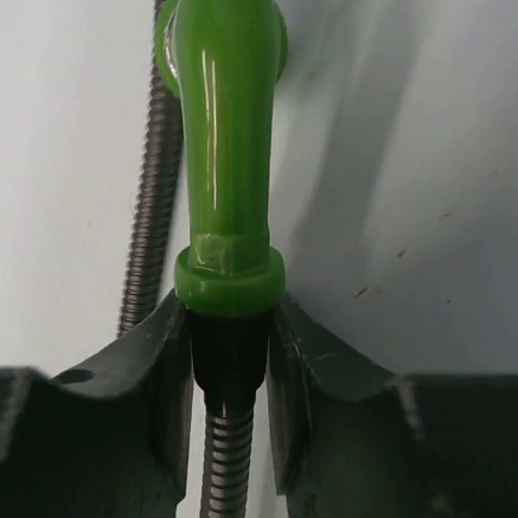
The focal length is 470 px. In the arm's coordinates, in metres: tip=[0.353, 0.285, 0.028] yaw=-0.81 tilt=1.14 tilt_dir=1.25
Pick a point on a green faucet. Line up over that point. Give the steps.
Green faucet: pixel (224, 126)
Where the gripper would land: (266, 286)
Gap right in the image ~ 0.042 m (measured in the arm's xy plane; from this camera angle, the point appears left of the landing spot)
Gap up in the image ~ 0.037 m
Image right, in the arm's axes = (cos(yaw), sin(yaw)) = (cos(-0.81), sin(-0.81)) = (0.689, -0.724)
Image up, in the arm's axes = (-sin(yaw), cos(yaw)) = (0.724, 0.689)
Move = gap right * image right + gap up * image up = 0.042 * (0.689, -0.724) + 0.037 * (0.724, 0.689) = (0.056, -0.005) m
New position = tip + move = (0.353, 0.285) + (0.056, -0.005) = (0.409, 0.280) m
Length of the move = sqrt(0.056**2 + (-0.005)**2) = 0.056 m
Lined up before moving (within 0.02 m)? 0.056 >= 0.02, so no
